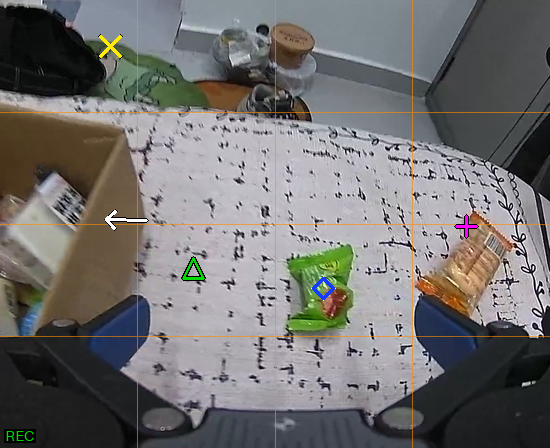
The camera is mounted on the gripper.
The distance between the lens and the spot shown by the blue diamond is 0.249 metres.
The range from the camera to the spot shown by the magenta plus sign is 0.339 metres.
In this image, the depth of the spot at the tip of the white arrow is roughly 0.187 metres.
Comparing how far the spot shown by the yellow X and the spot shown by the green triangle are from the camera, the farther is the spot shown by the yellow X.
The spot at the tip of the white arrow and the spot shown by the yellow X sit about 1.171 metres from each other.
